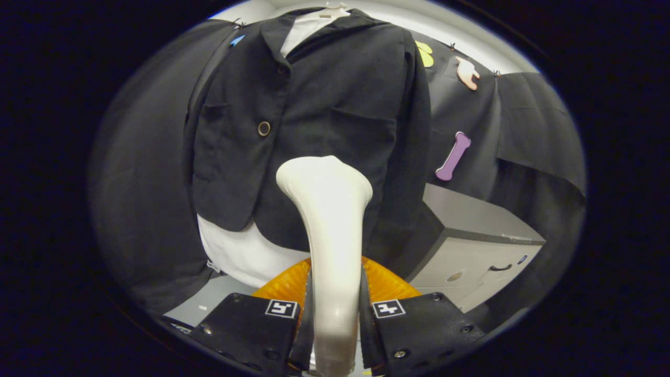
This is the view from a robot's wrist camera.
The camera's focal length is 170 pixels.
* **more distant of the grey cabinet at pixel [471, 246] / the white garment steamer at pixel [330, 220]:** grey cabinet
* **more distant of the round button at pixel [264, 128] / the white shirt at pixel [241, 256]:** white shirt
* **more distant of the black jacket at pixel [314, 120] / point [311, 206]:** black jacket at pixel [314, 120]
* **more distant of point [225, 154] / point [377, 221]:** point [377, 221]
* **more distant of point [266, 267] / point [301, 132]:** point [266, 267]
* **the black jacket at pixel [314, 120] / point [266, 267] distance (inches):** 11.3
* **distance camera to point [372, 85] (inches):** 7.7
